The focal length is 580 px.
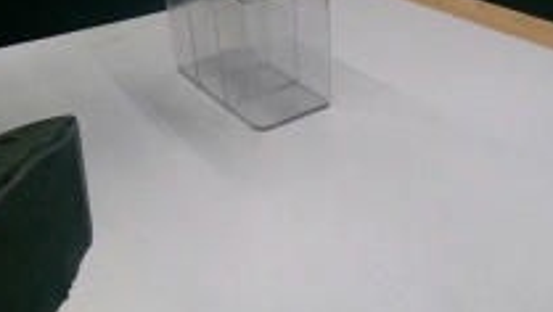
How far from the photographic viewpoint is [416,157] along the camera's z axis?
1.078 feet

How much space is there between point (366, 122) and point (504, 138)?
8.4 cm

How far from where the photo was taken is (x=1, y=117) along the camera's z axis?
0.40m

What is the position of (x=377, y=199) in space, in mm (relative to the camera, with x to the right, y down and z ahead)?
(52, 22, 299)

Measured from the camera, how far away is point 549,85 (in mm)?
391

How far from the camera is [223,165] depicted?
1.099ft

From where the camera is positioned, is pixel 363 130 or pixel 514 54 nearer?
pixel 363 130

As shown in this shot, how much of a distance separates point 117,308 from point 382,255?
0.12 m

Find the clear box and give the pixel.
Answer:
[260, 35]

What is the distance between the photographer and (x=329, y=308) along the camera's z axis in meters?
0.24

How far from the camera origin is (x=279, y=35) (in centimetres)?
33.6

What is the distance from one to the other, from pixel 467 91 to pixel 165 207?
8.65 inches

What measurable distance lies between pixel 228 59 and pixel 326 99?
71 millimetres

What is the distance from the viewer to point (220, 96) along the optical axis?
15.27 inches

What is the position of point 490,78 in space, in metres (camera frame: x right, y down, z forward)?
(0.156, -0.057, 0.407)

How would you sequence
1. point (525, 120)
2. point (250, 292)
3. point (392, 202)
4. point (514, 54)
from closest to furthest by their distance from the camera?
point (250, 292), point (392, 202), point (525, 120), point (514, 54)

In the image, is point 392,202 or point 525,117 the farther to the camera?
point 525,117

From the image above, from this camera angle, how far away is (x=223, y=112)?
389mm
